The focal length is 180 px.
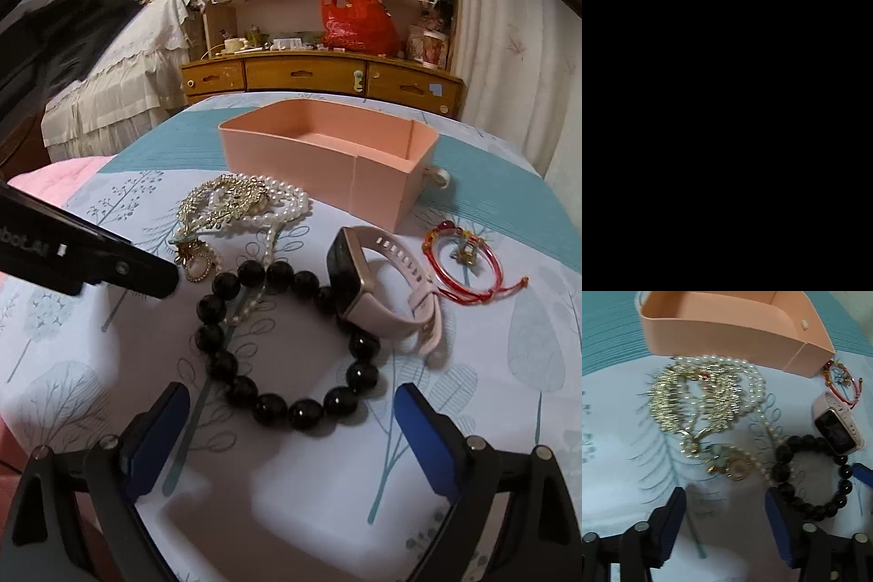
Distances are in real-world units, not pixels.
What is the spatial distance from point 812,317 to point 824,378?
7.5 cm

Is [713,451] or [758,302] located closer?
[713,451]

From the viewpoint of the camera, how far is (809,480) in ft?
0.501

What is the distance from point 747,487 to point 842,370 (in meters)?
0.206

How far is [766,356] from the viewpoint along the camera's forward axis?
0.158 metres

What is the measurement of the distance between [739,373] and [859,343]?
28.9cm

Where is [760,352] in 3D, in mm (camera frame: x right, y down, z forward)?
(30, -77, 153)

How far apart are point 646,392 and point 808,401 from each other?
0.513 feet

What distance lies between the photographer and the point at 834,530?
5.73 inches

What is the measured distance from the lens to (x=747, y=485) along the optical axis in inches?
5.50

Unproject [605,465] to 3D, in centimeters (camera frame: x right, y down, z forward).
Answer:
(-9.5, 2.1, 11.9)

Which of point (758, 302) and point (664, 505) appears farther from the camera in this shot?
point (758, 302)

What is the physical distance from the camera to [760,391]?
0.163 meters

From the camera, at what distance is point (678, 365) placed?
15.1 cm

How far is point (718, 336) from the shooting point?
0.136 meters

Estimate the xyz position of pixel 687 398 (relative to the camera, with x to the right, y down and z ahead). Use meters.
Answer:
(-0.032, -0.031, 0.146)

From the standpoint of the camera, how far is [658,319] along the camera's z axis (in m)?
0.112

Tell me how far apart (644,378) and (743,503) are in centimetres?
13.4

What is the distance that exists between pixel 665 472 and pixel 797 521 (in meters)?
0.096

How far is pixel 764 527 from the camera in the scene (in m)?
0.133

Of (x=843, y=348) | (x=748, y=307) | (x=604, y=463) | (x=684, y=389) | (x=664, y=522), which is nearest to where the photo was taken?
(x=664, y=522)

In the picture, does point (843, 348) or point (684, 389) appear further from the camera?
point (843, 348)

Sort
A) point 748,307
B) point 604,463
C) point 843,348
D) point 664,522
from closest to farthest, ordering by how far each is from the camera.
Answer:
point 664,522 → point 604,463 → point 748,307 → point 843,348
